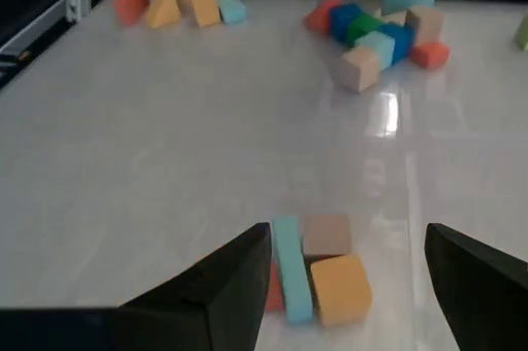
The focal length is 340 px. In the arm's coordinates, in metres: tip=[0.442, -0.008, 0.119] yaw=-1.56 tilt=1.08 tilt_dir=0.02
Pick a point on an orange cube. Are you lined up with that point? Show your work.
Orange cube: pixel (429, 55)
Spot straight below the gripper: (330, 347)
Error right in the image ≈ 0.110 m
Error up in the image ≈ 0.275 m
Image right, in the arm's axes = (cos(yaw), sin(yaw)) = (cos(-1.56), sin(-1.56)) = (0.011, -1.000)
Image up, in the arm's axes = (-sin(yaw), cos(yaw)) = (1.000, 0.011)
Move = error right × image right + error up × image up = 0.110 × (0.011, -1.000) + 0.275 × (1.000, 0.011) = (0.276, -0.107) m
Target = tip + move = (0.442, -0.008) + (0.276, -0.107) = (0.718, -0.115) m
Length of the move = √(0.276² + (-0.107)²) = 0.296 m
Lined up (within 0.02 m)? 0.296 ≥ 0.02, so no
